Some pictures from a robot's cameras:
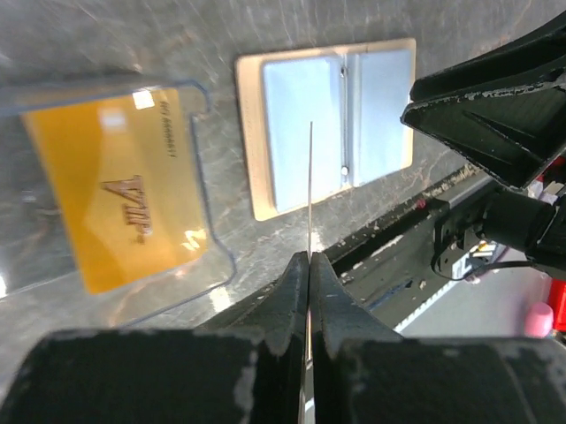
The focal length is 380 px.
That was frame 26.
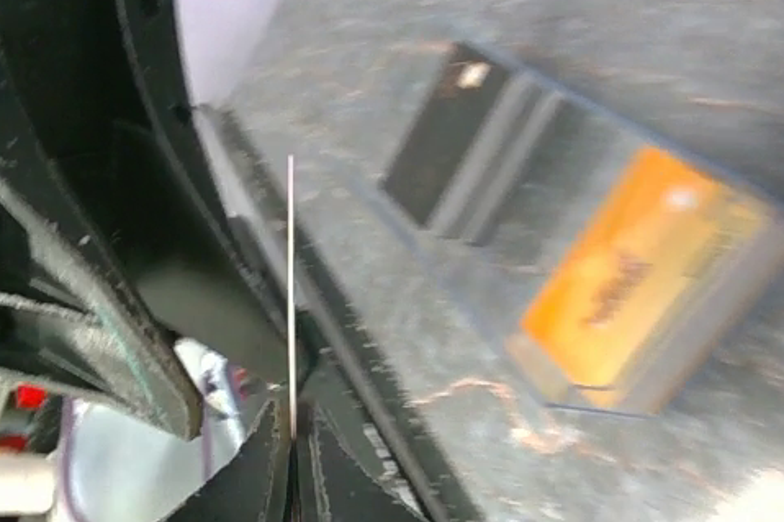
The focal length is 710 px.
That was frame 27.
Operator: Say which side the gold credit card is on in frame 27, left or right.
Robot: right
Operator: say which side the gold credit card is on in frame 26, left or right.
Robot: left
